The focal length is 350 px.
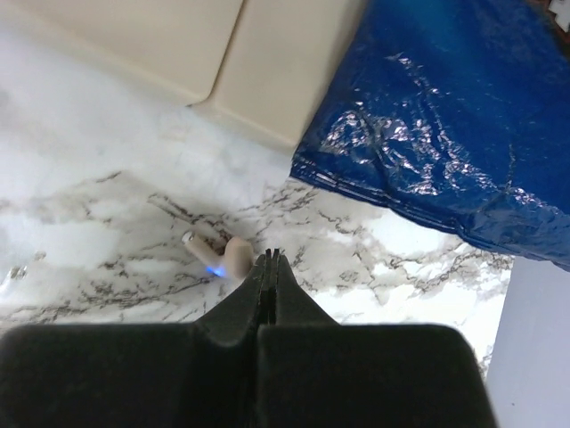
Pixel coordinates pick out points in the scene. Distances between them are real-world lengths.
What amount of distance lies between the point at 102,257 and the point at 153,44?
76 millimetres

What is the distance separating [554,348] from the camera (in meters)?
0.331

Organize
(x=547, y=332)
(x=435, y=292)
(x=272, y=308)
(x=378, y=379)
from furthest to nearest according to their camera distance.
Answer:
(x=547, y=332) > (x=435, y=292) > (x=272, y=308) > (x=378, y=379)

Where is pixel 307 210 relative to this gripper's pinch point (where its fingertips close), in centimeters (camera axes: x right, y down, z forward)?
(1.6, -2.2, 2.1)

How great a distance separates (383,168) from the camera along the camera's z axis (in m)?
0.128

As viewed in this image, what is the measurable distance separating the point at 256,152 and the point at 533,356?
369 mm

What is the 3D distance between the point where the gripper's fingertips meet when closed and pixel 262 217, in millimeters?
21

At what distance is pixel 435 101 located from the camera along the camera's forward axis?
0.120 metres

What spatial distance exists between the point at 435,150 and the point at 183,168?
93 millimetres

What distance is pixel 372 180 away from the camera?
132mm

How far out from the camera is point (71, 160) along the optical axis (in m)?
0.113

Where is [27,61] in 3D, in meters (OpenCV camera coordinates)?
(-0.076, -0.045, 0.101)

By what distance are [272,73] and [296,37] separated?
0.015m

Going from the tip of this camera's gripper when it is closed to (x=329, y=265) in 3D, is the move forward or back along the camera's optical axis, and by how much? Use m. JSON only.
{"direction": "forward", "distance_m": 0.038}

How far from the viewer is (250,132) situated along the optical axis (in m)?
0.119

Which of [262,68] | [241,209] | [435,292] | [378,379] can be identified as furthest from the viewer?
[435,292]

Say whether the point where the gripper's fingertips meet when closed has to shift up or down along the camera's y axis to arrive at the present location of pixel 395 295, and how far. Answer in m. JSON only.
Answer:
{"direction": "down", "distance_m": 0.032}

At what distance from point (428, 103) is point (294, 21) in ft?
0.174

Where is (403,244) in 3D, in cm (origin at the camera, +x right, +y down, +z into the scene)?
(7.1, 1.8, 21.6)

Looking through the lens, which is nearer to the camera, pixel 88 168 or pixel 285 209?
pixel 88 168

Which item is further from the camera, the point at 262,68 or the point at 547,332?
the point at 547,332

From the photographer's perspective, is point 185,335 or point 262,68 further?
point 262,68

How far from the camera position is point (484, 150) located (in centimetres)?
12.7

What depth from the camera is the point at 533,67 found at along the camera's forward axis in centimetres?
12.7

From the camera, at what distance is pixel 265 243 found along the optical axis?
162 millimetres

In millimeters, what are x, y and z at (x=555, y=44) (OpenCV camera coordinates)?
(101, -64, 130)

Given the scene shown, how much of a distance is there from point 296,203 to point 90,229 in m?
0.086
